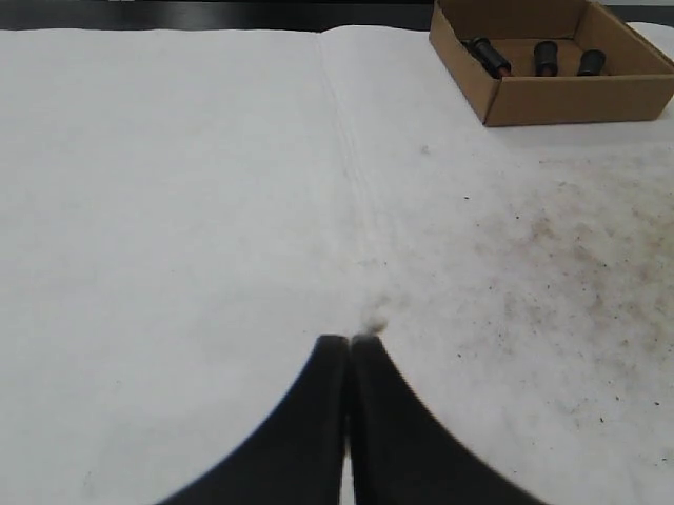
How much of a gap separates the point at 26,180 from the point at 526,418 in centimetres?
30.9

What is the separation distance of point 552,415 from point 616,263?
0.116 meters

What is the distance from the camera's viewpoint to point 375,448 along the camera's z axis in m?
0.074

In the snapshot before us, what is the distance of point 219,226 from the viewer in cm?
30.5

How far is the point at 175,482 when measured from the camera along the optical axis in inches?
8.09

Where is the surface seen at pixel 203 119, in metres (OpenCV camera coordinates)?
(-0.098, -0.081, 0.381)

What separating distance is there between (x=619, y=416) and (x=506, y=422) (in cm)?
5.4

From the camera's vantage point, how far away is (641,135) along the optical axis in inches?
16.03

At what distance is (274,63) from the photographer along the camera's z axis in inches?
17.67

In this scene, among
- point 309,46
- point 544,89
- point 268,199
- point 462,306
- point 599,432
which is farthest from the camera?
point 309,46

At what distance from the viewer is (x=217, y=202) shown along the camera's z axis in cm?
31.9

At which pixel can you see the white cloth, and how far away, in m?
(191, 209), 0.313 m

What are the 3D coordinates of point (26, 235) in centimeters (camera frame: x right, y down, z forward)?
(-17.2, 0.3, 29.0)

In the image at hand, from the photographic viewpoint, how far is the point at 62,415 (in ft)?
0.725

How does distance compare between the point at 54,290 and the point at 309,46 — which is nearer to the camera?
the point at 54,290

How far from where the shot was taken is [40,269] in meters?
0.273

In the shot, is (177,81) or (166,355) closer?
(166,355)

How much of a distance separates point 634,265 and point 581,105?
0.149 meters
